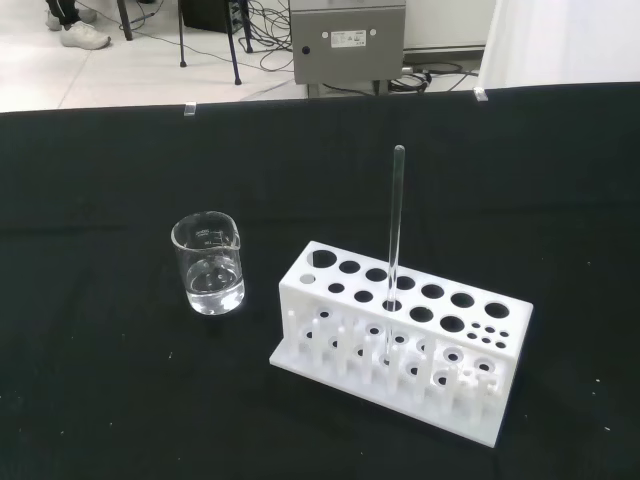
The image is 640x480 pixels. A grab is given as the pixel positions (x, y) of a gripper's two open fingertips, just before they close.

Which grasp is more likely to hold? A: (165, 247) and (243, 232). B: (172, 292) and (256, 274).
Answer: A

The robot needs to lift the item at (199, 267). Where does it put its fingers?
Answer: [[166, 257], [248, 242]]

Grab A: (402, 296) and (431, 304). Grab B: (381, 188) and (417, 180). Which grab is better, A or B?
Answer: B

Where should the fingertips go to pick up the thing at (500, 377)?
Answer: [[375, 167], [427, 186]]

